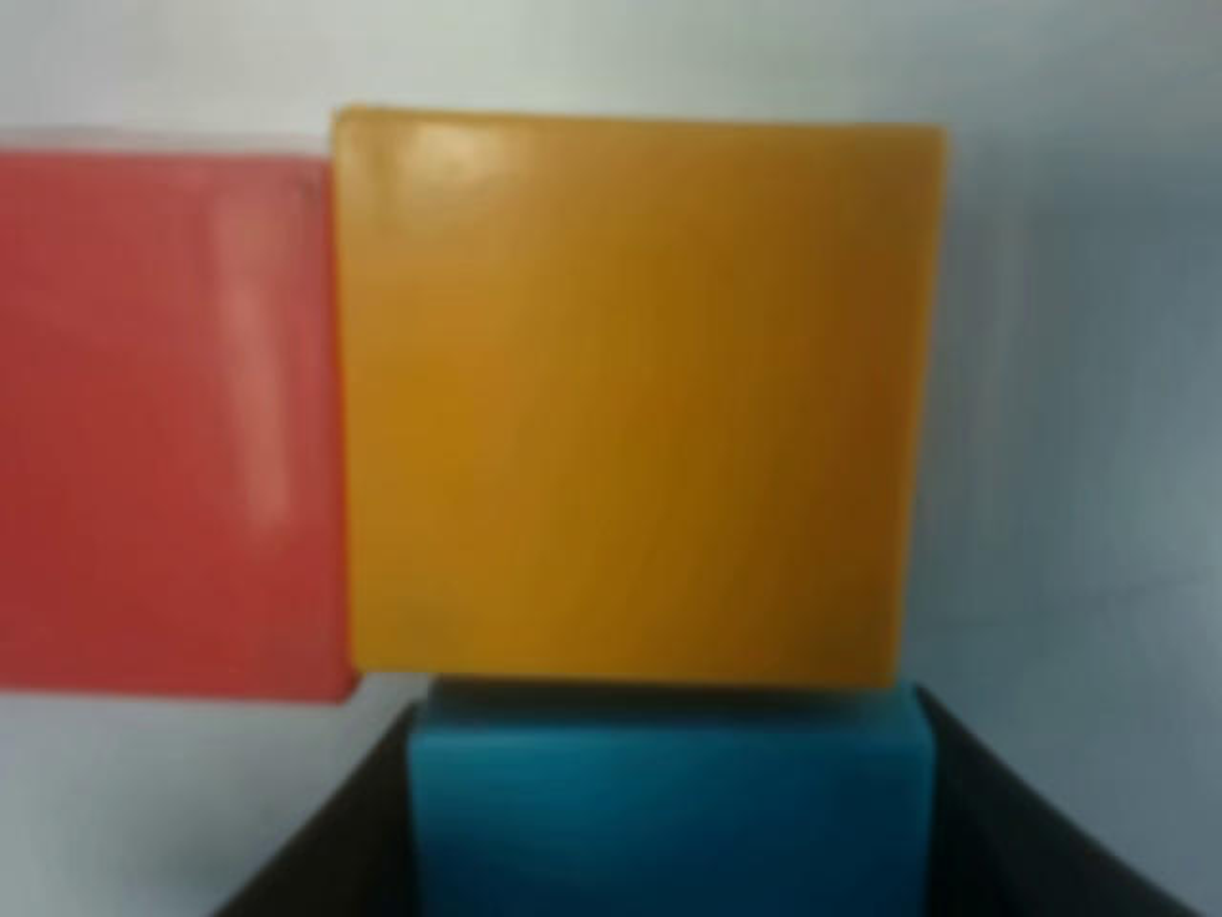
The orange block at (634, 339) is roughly 0.040 meters across.
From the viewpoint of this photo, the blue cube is 0.092 meters away.
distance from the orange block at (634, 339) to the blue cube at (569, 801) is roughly 0.038 meters
